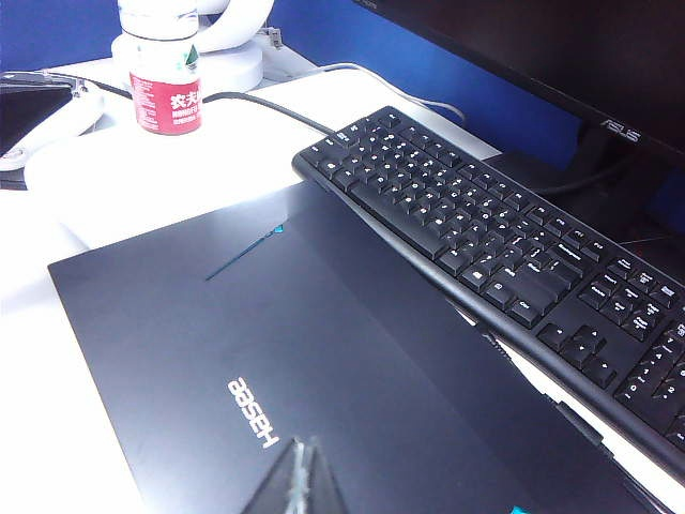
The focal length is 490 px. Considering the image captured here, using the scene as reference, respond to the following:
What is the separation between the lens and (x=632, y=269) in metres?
0.417

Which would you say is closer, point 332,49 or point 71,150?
point 71,150

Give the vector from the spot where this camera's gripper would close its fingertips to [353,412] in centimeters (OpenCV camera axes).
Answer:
(1.2, 6.0, 20.4)

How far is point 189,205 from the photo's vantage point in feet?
1.450

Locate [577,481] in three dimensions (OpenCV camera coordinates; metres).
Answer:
(0.134, 0.132, 0.286)

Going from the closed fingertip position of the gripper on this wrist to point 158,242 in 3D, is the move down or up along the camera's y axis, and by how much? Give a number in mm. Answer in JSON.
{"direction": "up", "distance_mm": 47}

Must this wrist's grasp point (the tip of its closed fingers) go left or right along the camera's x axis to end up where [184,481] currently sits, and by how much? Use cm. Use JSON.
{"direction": "left", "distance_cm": 7.9}

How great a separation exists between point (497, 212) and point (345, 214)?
144mm

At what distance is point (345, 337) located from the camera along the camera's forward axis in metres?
0.337

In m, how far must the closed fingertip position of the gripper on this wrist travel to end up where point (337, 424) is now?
0.208

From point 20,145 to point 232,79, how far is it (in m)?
0.273

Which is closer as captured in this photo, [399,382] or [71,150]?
[399,382]

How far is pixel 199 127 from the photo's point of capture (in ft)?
1.613

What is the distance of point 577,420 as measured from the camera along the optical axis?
332 millimetres

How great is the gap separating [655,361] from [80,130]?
1.927ft

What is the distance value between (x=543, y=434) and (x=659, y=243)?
0.291 meters

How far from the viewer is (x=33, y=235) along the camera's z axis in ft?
1.345

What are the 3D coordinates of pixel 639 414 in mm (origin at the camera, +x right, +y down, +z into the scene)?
(200, 110, 336)

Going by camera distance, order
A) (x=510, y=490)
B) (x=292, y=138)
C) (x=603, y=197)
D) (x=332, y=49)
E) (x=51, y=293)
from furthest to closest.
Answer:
(x=332, y=49) > (x=292, y=138) > (x=603, y=197) > (x=51, y=293) > (x=510, y=490)

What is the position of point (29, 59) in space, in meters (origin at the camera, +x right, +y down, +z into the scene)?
(-0.427, -0.262, 0.651)

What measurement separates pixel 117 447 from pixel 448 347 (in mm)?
219

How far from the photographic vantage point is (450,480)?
278 mm

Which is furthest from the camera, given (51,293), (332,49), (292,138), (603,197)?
(332,49)

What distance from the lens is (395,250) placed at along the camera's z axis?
404mm

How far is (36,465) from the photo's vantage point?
28.0cm

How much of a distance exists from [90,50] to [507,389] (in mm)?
714

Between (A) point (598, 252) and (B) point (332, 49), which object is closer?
(A) point (598, 252)
